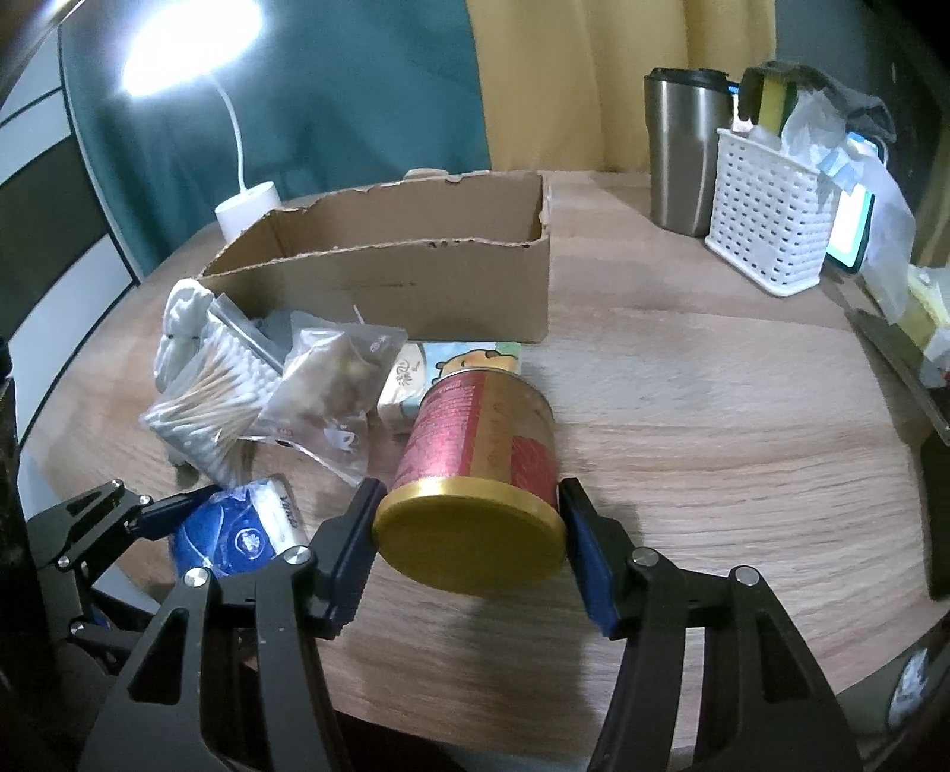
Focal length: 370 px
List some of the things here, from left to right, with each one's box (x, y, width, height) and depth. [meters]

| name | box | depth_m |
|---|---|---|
| cotton swab pack | [140, 296, 140, 192] | 0.151 |
| blue plastic packet | [169, 477, 140, 101] | 0.134 |
| brown cardboard box | [198, 172, 352, 170] | 0.171 |
| clear plastic bag | [247, 312, 160, 174] | 0.167 |
| blue plastic packet | [377, 341, 144, 93] | 0.177 |
| stainless steel tumbler | [644, 68, 89, 168] | 0.197 |

